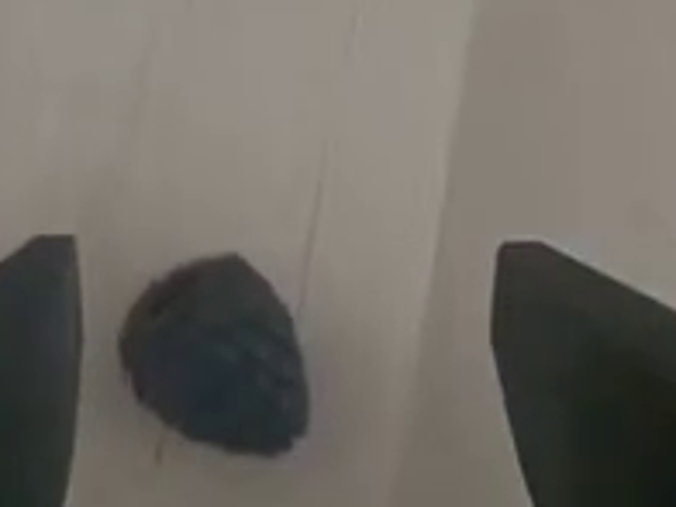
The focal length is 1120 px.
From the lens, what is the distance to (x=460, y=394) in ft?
0.541

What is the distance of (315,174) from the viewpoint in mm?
163

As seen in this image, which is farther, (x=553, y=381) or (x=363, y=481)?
(x=363, y=481)

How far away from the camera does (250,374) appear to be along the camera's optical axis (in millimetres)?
143

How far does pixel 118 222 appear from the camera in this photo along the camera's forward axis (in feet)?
0.515

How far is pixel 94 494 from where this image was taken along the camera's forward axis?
6.04 inches

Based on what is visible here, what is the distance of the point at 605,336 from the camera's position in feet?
0.287

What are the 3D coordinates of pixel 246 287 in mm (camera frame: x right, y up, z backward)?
(-12, -4, -145)

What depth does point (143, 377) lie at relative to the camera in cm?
14.8

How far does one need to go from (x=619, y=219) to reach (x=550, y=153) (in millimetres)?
14

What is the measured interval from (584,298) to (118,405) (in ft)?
0.262

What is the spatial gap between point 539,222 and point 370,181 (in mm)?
26

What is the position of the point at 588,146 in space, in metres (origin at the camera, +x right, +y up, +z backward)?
(0.036, 0.016, -0.172)

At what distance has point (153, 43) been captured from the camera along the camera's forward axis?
0.525 ft

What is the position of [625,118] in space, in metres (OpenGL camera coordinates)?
(0.042, 0.021, -0.173)

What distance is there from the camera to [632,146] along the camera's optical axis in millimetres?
173

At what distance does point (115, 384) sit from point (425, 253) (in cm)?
4.8

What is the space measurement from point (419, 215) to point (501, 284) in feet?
0.186
